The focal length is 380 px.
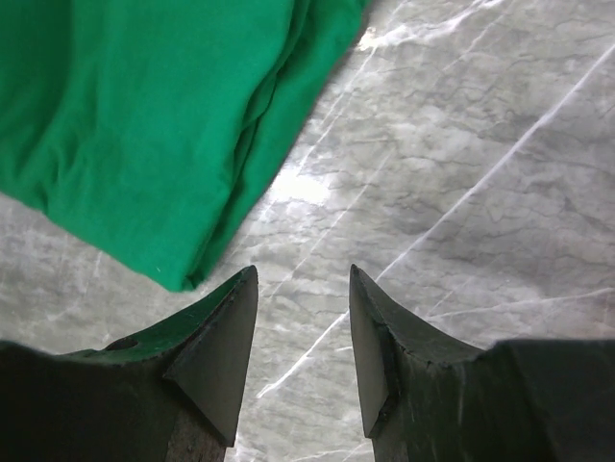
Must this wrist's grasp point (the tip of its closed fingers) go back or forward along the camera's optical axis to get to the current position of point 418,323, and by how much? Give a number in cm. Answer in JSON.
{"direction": "back", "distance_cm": 5.9}

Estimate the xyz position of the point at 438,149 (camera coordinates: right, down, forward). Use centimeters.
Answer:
(6.0, -3.9, 18.4)

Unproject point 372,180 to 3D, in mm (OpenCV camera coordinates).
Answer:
(30, -25, 197)

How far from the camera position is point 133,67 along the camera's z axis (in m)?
0.199

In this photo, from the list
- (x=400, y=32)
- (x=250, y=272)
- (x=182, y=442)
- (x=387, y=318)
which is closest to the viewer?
(x=182, y=442)

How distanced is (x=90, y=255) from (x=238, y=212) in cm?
13.0

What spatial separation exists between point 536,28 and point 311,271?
160 millimetres

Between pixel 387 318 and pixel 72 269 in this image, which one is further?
pixel 72 269

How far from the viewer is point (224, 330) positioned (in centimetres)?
9.8

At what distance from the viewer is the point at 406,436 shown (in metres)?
0.064

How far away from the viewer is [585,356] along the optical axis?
33 mm

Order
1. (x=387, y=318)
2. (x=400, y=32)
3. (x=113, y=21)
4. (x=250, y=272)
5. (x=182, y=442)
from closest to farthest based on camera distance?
(x=182, y=442) < (x=387, y=318) < (x=250, y=272) < (x=400, y=32) < (x=113, y=21)

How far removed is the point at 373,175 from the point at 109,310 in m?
0.222

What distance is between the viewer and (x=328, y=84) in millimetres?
186

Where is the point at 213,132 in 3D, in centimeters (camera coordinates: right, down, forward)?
(-5.2, -5.0, 19.5)

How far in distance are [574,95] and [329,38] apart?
110 millimetres

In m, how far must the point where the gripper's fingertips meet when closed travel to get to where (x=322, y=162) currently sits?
0.075

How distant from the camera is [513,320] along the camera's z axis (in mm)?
202

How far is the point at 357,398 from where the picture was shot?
24.8 centimetres

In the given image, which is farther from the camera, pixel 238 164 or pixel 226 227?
pixel 226 227

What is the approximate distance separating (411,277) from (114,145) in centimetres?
18.6

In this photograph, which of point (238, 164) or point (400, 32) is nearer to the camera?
point (400, 32)

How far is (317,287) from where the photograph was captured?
0.744 feet

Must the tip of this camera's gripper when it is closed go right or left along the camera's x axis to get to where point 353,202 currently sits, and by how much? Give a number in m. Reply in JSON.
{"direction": "right", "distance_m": 0.026}

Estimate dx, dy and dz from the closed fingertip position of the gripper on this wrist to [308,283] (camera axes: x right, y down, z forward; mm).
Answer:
(2, 14, 79)

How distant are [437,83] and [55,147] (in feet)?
0.729

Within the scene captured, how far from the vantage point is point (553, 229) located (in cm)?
18.2
